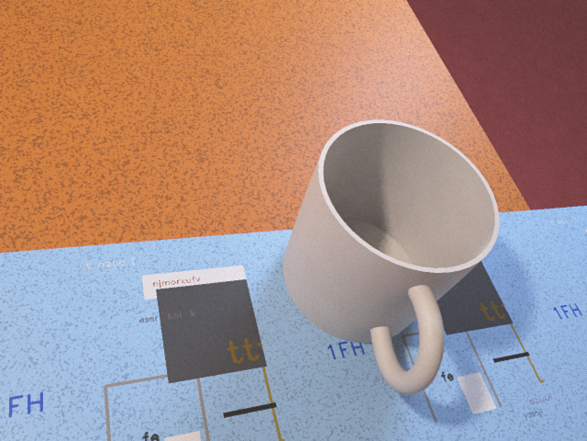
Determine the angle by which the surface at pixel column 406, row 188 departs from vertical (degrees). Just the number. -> 2
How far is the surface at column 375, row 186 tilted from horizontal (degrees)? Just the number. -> 87
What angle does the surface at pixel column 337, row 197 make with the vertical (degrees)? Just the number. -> 3
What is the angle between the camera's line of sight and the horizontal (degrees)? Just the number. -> 51
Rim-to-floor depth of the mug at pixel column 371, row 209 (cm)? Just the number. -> 8
